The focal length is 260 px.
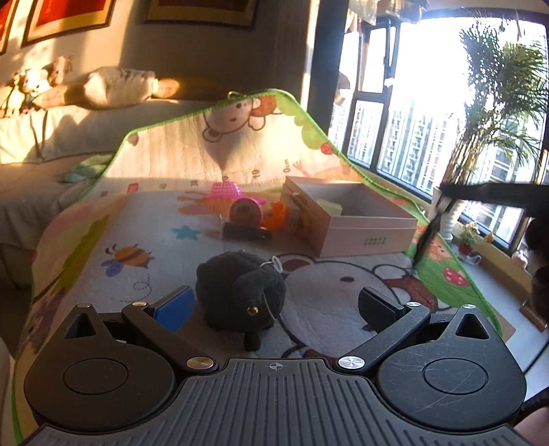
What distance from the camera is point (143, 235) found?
0.336m

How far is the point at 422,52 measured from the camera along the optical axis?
2004 mm

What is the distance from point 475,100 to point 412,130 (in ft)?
3.564

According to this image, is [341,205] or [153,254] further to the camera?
[341,205]

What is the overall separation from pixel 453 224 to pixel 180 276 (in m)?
2.125

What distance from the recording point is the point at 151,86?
3.276 feet

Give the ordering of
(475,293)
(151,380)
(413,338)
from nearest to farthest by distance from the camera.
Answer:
(151,380) → (413,338) → (475,293)

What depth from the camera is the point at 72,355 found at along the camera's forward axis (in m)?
0.049

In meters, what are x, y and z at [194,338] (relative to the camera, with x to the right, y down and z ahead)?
(-0.074, 0.103, 0.212)

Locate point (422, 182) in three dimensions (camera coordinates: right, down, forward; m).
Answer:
(1.609, -0.481, 2.447)

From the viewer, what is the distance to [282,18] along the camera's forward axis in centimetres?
102.1

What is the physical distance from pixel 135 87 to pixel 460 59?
270.2 centimetres

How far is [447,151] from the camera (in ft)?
6.854

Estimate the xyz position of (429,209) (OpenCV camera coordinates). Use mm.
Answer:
(1451, -165, 2097)

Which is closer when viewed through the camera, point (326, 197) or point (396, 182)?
point (326, 197)

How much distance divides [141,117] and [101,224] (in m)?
0.870

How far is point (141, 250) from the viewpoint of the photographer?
1.000 ft

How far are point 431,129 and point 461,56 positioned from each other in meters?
0.918

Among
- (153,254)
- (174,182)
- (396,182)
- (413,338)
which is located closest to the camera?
(413,338)

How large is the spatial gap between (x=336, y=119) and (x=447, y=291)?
383.5 centimetres

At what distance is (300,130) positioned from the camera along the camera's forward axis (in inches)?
31.20

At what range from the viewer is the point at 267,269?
0.196 metres

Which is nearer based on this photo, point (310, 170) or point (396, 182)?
point (310, 170)
